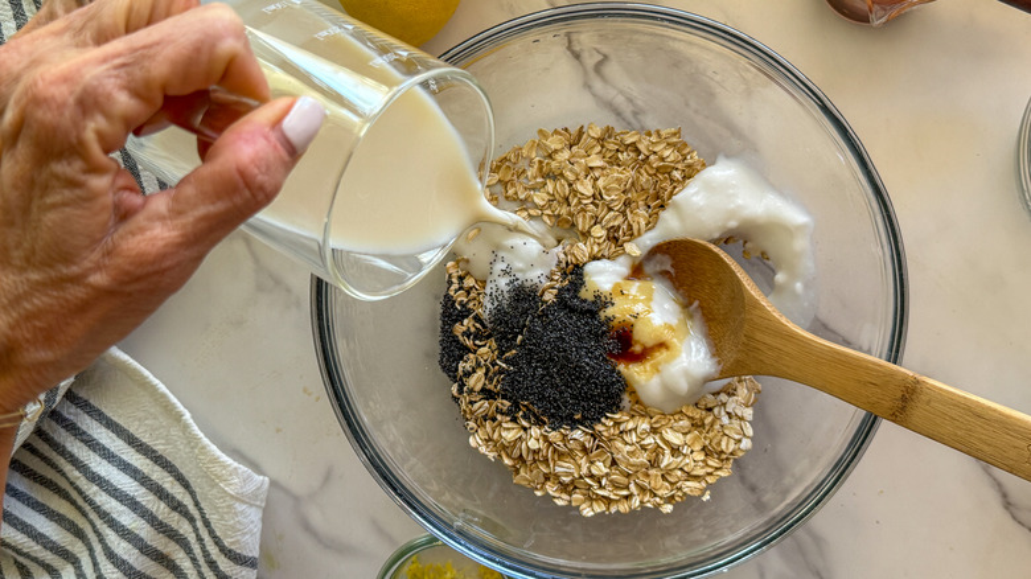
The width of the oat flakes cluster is eleven centimetres.
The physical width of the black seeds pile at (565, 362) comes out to six centimetres.
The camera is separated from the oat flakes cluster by forty-five centimetres.
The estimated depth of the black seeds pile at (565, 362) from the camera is forty-three centimetres.
